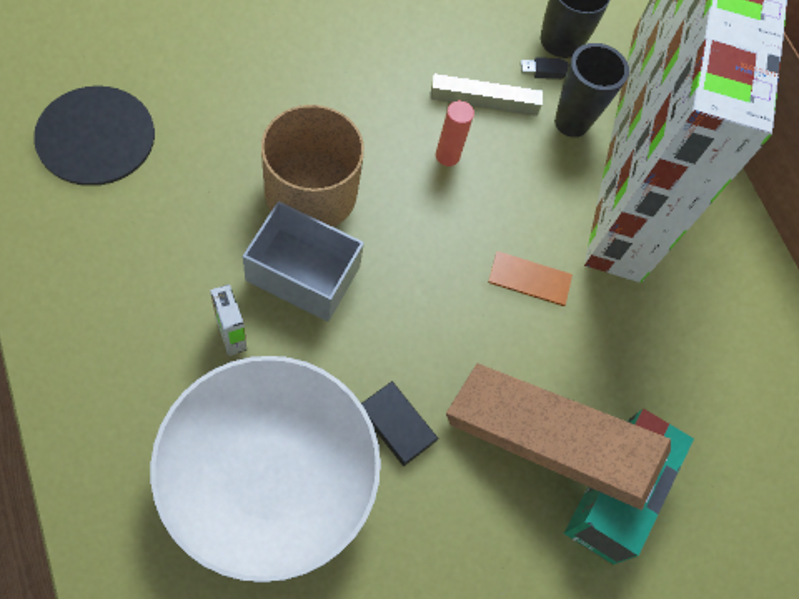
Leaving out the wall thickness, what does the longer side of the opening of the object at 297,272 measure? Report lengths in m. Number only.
0.068
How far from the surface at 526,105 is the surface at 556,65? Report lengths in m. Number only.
0.055
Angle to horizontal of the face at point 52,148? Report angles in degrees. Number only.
0
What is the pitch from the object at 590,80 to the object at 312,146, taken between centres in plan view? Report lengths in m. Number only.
0.236
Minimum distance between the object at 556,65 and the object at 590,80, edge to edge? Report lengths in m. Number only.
0.029
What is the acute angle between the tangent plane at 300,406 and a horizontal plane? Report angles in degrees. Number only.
39
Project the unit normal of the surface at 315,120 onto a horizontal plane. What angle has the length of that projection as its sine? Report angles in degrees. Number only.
90
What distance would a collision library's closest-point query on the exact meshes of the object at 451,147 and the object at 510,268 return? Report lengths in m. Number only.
0.086
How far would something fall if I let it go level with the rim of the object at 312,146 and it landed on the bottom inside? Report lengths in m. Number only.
0.058
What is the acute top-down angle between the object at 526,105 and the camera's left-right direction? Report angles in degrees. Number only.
6
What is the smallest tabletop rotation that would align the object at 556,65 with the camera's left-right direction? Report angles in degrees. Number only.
1
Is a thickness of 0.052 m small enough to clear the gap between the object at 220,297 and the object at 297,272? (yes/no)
no
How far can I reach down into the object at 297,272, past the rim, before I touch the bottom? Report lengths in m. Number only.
0.039
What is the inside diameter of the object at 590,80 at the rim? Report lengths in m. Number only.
0.039
